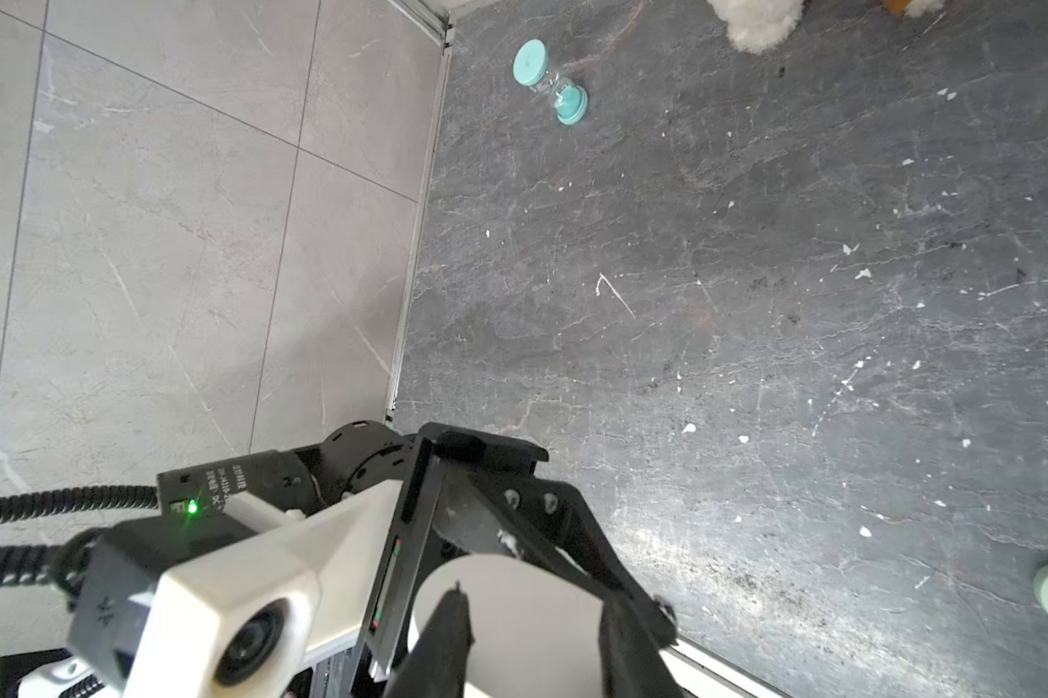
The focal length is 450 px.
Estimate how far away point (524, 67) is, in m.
0.506
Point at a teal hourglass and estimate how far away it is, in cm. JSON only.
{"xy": [550, 82], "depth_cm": 51.8}
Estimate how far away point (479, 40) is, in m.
0.697
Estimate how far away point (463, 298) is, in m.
0.676
